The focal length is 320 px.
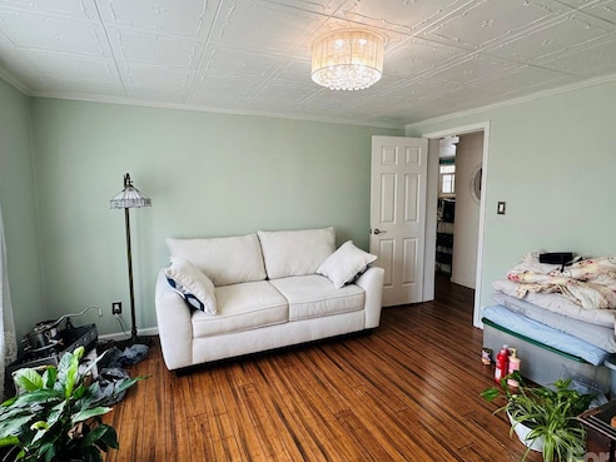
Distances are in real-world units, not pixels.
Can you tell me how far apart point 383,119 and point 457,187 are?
5.92 feet

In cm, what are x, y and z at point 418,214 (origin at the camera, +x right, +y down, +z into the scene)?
(134, -21, 393)

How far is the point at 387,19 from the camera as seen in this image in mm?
1477

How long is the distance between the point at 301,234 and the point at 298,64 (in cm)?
183

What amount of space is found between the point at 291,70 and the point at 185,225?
1.83m

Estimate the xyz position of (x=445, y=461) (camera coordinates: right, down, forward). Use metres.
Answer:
(0.70, 1.18, 1.72)

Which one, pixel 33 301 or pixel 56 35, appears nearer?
pixel 56 35

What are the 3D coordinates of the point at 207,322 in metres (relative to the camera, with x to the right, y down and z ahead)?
(-0.77, 0.69, 2.41)

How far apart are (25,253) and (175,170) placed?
1.35 meters

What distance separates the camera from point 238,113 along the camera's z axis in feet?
10.6

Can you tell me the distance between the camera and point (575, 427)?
1.73 metres

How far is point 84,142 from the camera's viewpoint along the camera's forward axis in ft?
8.85

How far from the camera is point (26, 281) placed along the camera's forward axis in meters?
2.37

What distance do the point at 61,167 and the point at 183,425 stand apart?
232 cm

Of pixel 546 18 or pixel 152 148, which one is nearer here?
pixel 546 18

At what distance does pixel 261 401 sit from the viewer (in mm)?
2165

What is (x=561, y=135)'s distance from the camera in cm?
262

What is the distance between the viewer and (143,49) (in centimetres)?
176

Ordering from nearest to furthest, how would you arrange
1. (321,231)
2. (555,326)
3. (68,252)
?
(555,326), (68,252), (321,231)

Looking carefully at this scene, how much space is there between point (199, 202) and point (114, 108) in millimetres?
1118

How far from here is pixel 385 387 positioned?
2.34 metres

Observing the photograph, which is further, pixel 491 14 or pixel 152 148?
pixel 152 148

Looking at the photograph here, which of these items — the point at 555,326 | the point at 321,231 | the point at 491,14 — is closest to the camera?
the point at 491,14
